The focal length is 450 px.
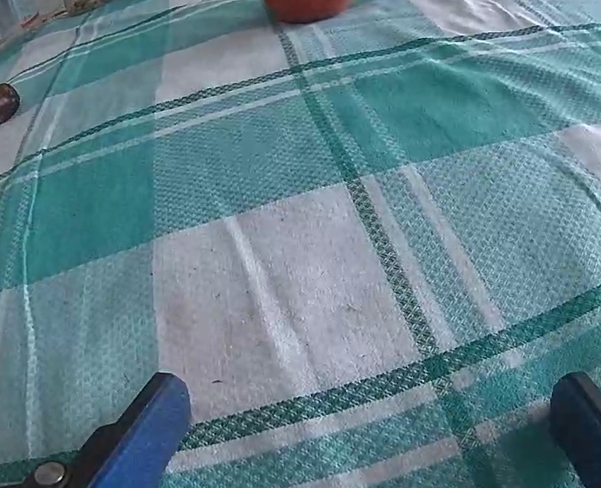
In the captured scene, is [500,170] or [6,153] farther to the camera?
[6,153]

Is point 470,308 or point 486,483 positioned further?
point 470,308

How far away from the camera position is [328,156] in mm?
177

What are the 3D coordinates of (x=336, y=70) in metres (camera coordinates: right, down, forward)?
(0.017, -0.091, 0.224)

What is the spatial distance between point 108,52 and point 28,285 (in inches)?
8.81

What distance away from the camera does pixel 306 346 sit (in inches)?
4.97

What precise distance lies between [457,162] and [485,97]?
0.053 meters

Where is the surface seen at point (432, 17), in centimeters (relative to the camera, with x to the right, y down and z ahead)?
(7.9, -14.5, 25.1)

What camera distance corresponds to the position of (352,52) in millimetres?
233

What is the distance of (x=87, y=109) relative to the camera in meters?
0.248

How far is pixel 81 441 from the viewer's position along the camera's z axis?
0.116 m

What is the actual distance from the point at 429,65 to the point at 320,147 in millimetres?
84

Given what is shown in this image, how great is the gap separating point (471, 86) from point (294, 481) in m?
0.187

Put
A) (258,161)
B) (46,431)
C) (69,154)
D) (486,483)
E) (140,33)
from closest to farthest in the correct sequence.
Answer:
(486,483)
(46,431)
(258,161)
(69,154)
(140,33)

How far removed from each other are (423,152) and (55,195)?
0.173 metres

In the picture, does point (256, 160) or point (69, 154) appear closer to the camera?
point (256, 160)

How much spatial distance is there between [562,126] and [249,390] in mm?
167

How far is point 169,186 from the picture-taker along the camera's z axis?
7.27 inches

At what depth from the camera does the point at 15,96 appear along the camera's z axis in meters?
0.279

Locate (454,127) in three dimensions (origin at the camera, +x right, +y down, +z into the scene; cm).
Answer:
(6.5, -5.0, 17.8)

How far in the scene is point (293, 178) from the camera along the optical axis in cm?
17.3

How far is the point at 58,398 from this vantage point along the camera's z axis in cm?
12.7

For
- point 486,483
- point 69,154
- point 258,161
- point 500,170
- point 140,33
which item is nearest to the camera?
point 486,483
